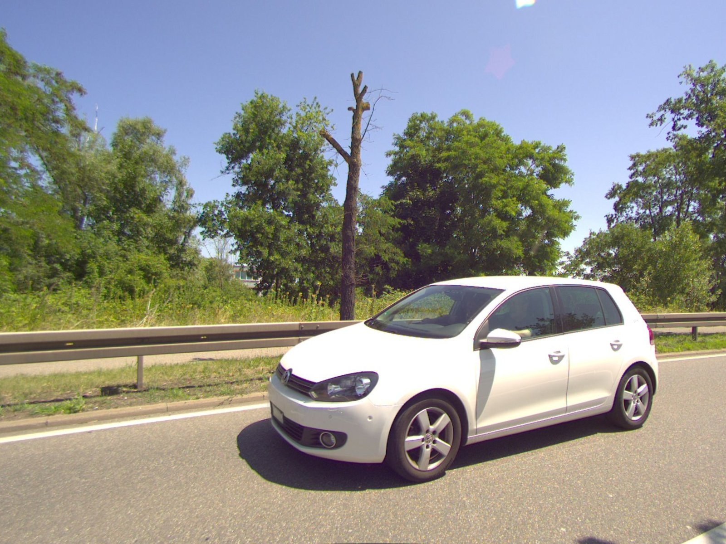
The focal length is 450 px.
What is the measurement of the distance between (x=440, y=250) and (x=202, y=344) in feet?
61.4

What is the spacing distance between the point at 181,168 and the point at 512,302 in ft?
86.1

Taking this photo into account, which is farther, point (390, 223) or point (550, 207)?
point (390, 223)

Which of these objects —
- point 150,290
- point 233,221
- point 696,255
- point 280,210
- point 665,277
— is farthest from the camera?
point 696,255

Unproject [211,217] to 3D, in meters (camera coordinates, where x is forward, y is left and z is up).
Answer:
(18.34, 6.13, 2.11)

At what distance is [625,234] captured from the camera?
1123 inches

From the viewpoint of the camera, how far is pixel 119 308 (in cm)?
1233

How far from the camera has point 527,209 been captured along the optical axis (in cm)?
2712

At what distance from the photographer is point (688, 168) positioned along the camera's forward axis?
12690 millimetres

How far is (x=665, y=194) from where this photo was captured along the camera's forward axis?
3826cm

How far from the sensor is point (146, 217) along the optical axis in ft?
68.8

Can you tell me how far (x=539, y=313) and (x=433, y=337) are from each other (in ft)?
3.27

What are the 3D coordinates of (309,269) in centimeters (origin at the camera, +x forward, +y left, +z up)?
(2264, 267, 11)

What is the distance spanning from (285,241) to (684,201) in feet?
111

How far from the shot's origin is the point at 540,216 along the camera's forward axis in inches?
931

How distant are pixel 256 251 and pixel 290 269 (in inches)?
60.7

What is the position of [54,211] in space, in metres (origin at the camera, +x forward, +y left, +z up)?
(21.05, 14.16, 2.68)

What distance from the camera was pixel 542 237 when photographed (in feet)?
79.9

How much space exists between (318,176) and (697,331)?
15.3 metres

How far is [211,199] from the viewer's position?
18.7 metres

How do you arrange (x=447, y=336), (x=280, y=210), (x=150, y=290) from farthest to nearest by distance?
1. (x=280, y=210)
2. (x=150, y=290)
3. (x=447, y=336)

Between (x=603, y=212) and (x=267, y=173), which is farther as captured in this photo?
(x=603, y=212)

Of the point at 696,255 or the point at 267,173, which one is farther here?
the point at 696,255
